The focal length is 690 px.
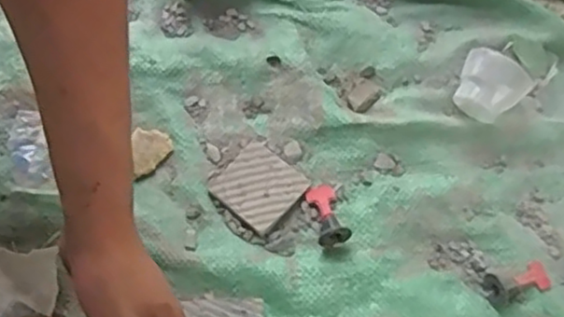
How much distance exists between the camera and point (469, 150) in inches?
26.45

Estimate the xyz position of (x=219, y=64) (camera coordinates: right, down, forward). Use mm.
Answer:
(-63, -94, 702)

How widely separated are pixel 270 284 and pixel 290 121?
166 mm

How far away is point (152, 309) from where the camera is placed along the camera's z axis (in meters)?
0.475

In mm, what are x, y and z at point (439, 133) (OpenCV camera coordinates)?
(151, -23, 677)

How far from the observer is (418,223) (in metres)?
0.645

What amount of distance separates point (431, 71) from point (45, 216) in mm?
402

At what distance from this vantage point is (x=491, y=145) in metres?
0.674

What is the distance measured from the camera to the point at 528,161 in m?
0.672

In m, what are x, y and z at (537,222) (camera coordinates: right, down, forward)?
(0.238, 0.061, 0.656)

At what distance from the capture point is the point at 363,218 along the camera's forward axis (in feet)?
2.114

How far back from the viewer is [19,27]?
1.423ft

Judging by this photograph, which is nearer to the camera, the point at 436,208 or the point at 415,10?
the point at 436,208

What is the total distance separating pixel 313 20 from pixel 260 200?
206mm

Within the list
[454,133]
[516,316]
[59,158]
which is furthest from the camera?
[454,133]

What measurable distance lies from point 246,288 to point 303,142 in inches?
6.15

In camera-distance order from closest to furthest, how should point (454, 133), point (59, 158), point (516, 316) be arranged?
1. point (59, 158)
2. point (516, 316)
3. point (454, 133)

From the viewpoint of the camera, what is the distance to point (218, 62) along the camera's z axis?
27.63 inches

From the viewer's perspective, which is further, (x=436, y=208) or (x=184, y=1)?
(x=184, y=1)

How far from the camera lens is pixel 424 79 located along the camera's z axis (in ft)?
2.320

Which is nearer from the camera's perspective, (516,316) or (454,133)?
(516,316)

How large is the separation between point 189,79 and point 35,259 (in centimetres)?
23.1

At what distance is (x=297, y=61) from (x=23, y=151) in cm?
28.3
